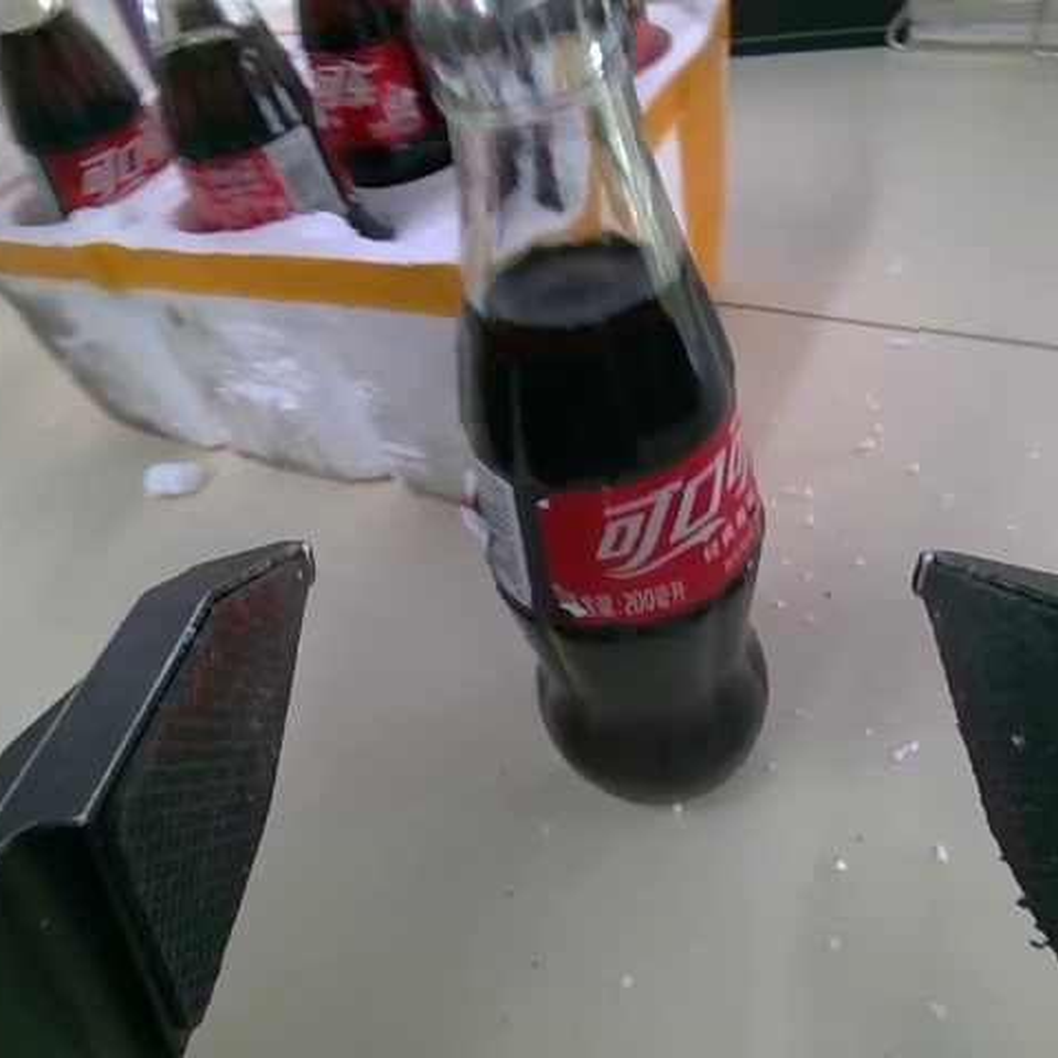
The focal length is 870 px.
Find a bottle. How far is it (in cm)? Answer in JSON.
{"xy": [620, 516], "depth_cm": 14.4}
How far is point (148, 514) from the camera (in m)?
0.347
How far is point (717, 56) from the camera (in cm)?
28.2
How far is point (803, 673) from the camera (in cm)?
23.3
